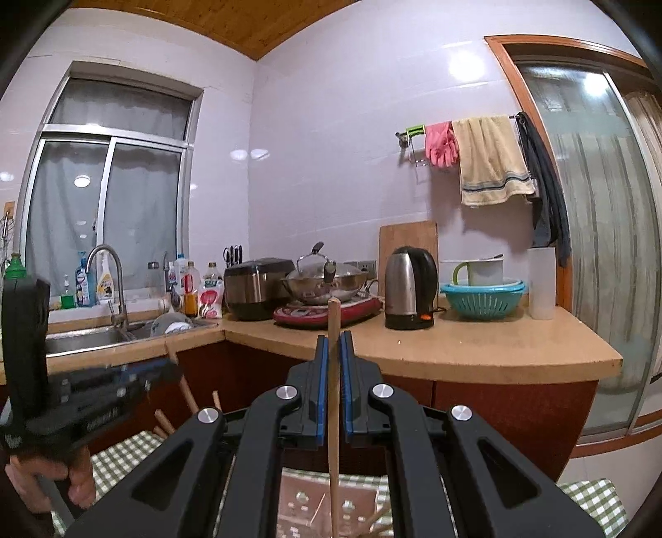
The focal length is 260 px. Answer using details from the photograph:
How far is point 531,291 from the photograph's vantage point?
1.978 feet

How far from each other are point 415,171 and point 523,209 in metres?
0.484

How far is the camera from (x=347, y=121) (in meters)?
1.141

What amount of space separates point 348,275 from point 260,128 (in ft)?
4.649

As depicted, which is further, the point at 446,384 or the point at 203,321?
the point at 203,321

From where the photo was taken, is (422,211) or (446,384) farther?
(422,211)

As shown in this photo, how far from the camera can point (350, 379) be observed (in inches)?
3.41

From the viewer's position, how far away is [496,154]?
27.59 inches

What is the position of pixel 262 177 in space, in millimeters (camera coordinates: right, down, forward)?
(-463, -662, 1522)

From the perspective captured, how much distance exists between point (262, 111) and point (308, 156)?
70.0 cm

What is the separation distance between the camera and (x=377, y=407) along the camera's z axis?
74 mm

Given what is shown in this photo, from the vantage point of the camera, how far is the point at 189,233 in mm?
1280

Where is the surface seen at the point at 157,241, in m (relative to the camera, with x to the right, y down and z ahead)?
(-1.068, -0.231, 1.260)

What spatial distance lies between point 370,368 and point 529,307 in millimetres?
803

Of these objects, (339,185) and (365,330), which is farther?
(339,185)

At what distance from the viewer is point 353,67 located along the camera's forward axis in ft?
3.563

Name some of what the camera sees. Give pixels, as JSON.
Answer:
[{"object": "sink", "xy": [83, 337]}, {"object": "pale chopstick", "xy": [333, 397]}]

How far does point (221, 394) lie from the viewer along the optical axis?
0.811m
